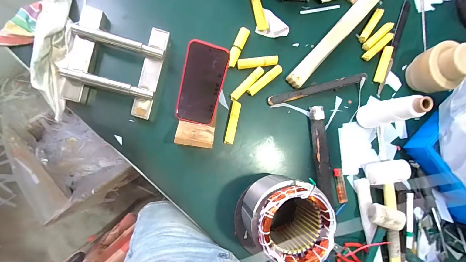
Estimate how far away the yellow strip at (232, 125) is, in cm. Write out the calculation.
Edge pixels: (237, 101), (228, 144)
Physical span parallel to the image plane ≈ 10.3 cm
Span in pixels = √((237 − 228)² + (144 − 101)²) = 44 px
Focal length ≈ 240 px
Distance = focal length × physical span ÷ span in pixels = 240 × 10.3 ÷ 44 = 56.2 cm
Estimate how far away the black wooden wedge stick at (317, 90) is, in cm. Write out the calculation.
Edge pixels: (267, 102), (367, 76)
Physical span parallel to the image plane ≈ 25.4 cm
Span in pixels = √((367 − 267)² + (102 − 76)²) = 103 px
Distance = focal length × physical span ÷ span in pixels = 240 × 25.4 ÷ 103 = 59.2 cm
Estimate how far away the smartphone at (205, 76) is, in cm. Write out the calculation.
Edge pixels: (210, 43), (195, 123)
Physical span parallel to the image plane ≈ 16.6 cm
Span in pixels = √((210 − 195)² + (123 − 43)²) = 81 px
Distance = focal length × physical span ÷ span in pixels = 240 × 16.6 ÷ 81 = 49.2 cm
